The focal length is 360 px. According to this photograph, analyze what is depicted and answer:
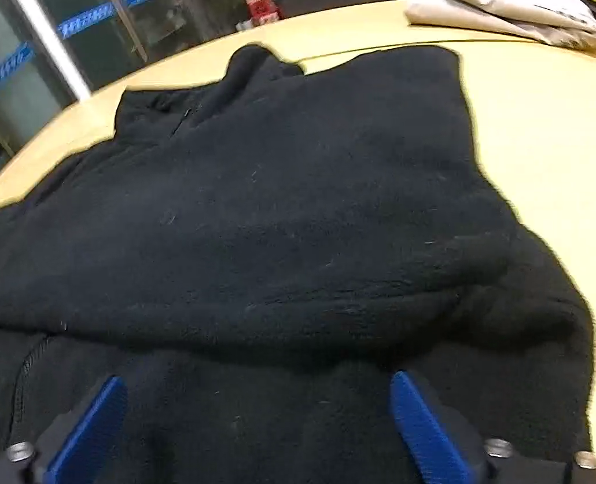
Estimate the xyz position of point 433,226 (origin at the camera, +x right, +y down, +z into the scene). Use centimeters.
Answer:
(5.2, -0.7, 13.2)

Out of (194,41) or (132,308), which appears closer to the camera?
(132,308)

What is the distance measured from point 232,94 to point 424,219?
251 millimetres

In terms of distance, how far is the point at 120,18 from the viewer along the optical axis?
2.349 m

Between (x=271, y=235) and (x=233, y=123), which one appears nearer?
(x=271, y=235)

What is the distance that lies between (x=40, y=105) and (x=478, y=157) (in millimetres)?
2696

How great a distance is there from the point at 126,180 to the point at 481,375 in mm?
271

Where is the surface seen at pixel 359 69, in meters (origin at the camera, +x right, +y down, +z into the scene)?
(0.046, -0.125, 0.235)

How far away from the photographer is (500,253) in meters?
0.113

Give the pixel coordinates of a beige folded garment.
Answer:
[495,4]

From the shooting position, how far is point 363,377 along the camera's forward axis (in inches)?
4.47

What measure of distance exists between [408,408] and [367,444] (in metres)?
0.020

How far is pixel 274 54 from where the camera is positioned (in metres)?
0.350

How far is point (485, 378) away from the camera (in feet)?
0.328

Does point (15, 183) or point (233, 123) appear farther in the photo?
point (15, 183)

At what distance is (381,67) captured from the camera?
0.745ft

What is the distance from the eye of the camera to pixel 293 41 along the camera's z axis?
1.689ft

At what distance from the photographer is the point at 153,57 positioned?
278.7cm
